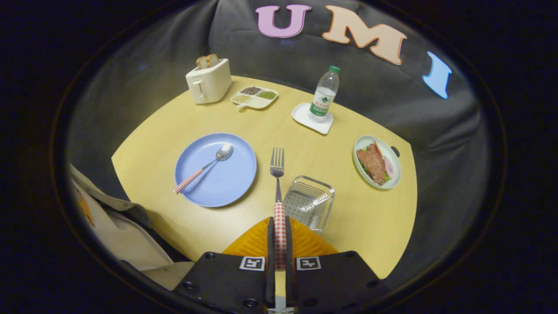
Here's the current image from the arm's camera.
Of the divided snack dish at (254, 97) and point (166, 188), which has the smaller depth?

point (166, 188)

distance camera point (279, 106)

475mm

quick q: the blue plate at (231, 183) farther from cam than the white toaster at (209, 80)?

no

Distance from camera: which is greater, the spoon at (205, 168) or point (296, 86)?

point (296, 86)

Which of point (236, 82) and point (195, 169) is at the front, depth-wise?

point (195, 169)

